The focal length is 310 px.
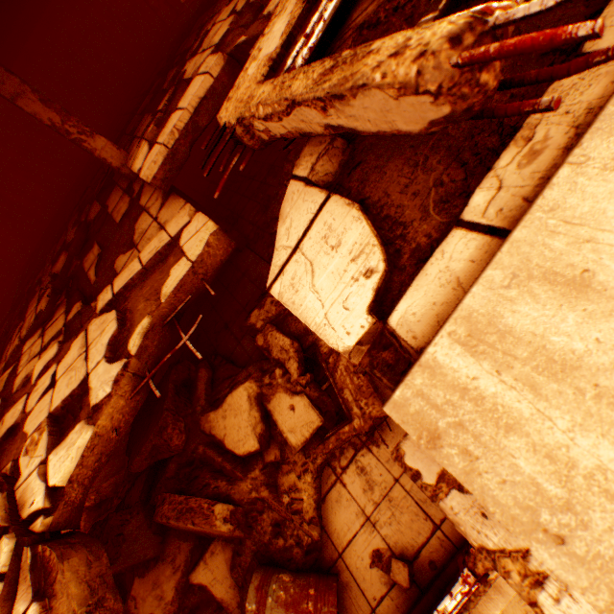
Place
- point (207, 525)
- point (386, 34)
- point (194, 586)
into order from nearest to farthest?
point (386, 34) < point (207, 525) < point (194, 586)

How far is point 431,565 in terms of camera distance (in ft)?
9.86

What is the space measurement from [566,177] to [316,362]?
14.4 feet

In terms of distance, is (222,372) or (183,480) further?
(222,372)

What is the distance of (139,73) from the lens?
11.0 metres

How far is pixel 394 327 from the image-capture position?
0.93 meters

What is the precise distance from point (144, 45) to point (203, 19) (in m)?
5.74

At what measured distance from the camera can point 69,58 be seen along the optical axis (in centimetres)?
995

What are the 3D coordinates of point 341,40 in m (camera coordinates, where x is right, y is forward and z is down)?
(0.15, 1.36, -1.18)

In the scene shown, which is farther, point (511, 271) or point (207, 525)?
point (207, 525)

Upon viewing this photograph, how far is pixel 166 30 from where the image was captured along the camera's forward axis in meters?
10.9

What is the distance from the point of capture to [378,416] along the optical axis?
148 inches

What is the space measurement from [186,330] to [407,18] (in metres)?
7.81

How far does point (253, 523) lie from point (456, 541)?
95.9 inches

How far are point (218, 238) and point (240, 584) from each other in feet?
14.3

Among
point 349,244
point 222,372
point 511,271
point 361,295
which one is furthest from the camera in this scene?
point 222,372

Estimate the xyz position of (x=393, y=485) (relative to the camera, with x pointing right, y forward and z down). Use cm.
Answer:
(99, 349, 203)

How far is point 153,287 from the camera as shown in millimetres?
3922

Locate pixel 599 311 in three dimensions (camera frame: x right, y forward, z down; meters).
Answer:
(0.53, 0.55, 0.01)

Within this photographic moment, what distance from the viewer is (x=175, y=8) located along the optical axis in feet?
35.3

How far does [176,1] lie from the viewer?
10.7 m

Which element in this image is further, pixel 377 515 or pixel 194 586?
pixel 194 586

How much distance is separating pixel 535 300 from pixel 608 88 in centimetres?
64
